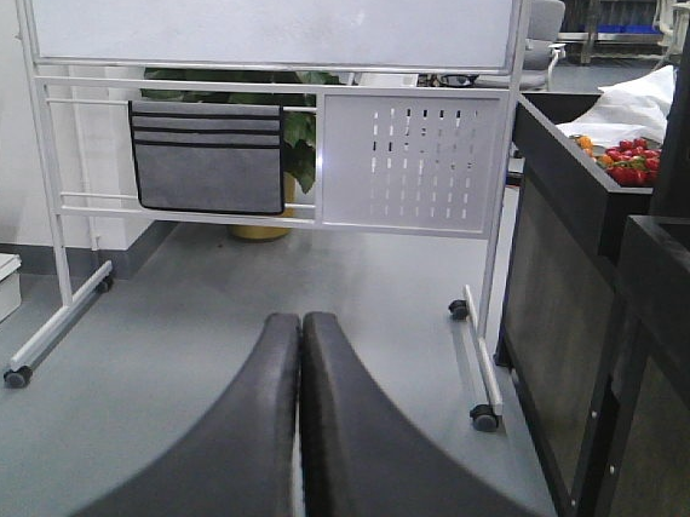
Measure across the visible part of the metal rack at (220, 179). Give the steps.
Physical span ≈ 120.1 cm
Edges: (42, 163), (500, 204)
Span in pixels = √((500 − 42)² + (204 − 163)²) = 460 px
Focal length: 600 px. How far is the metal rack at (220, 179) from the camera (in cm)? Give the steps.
Depth = focal length × physical span / span in pixels = 600 × 120.1 / 460 = 156.7 cm
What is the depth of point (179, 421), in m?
1.406
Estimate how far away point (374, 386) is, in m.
0.087
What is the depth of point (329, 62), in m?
1.427
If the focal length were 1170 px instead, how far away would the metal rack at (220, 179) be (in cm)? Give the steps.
Depth = focal length × physical span / span in pixels = 1170 × 120.1 / 460 = 305.5 cm
